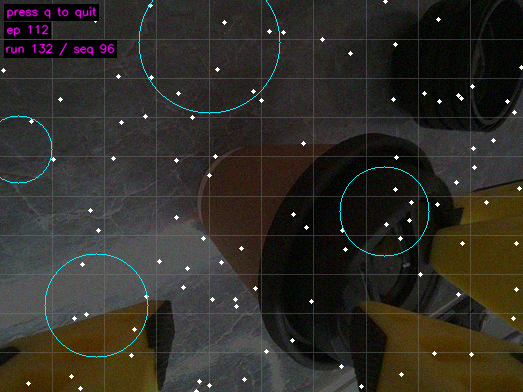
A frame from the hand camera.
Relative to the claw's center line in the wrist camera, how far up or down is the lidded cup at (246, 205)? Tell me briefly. Nudge it 1.6 cm up.
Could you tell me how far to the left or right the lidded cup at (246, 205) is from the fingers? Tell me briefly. 0.6 cm to the left.
